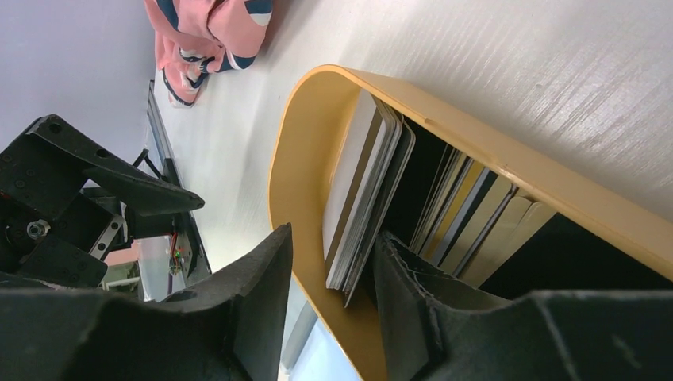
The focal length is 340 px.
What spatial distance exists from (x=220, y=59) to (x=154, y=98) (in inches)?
15.71

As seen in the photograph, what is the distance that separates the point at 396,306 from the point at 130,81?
74.2 centimetres

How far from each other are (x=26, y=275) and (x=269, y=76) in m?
0.22

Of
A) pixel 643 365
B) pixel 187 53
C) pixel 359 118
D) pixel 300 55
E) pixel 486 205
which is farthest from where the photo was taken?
pixel 187 53

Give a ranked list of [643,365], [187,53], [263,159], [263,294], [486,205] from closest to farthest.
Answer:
[643,365] → [263,294] → [486,205] → [263,159] → [187,53]

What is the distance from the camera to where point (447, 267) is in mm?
128

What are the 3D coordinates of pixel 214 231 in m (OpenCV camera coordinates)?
(-0.143, 0.047, 0.409)

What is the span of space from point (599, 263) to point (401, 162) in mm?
70

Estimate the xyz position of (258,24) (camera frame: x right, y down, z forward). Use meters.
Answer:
(-0.050, -0.109, 0.223)

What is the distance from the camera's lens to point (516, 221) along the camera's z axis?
0.344ft

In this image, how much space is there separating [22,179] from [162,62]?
0.25m

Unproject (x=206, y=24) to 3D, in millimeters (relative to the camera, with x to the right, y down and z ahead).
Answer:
(-88, -115, 235)

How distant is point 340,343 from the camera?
14.4cm

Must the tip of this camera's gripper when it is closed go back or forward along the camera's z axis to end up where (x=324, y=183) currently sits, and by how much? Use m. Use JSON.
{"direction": "forward", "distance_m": 0.045}

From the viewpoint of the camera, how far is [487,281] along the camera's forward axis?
0.376 feet

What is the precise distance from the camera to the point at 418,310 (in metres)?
0.06

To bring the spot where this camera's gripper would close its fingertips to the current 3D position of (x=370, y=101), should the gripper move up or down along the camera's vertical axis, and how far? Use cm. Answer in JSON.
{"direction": "up", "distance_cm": 5.4}

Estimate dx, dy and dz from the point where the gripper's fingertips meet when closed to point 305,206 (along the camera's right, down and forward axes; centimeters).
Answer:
(-1.5, -0.8, 4.2)

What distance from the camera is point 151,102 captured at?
67.2cm

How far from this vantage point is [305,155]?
182 millimetres

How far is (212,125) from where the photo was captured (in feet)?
1.29

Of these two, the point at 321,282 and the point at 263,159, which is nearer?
the point at 321,282

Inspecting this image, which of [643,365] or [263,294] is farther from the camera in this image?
[263,294]

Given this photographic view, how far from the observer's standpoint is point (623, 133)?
99 millimetres

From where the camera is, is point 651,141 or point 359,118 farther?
point 359,118

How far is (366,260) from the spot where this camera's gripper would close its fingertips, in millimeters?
21

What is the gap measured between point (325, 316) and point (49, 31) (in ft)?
2.19
